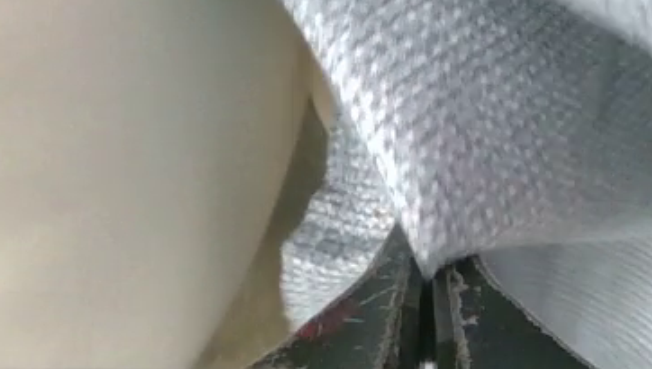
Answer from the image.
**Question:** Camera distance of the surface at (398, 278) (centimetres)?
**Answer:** 10.8 centimetres

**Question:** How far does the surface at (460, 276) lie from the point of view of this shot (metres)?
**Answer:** 0.108 metres

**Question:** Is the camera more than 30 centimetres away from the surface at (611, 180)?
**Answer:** Nope

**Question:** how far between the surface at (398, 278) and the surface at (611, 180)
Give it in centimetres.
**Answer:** 5.8 centimetres

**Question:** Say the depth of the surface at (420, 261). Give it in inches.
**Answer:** 4.5 inches

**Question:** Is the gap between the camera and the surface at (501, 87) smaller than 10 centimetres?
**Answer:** Nope

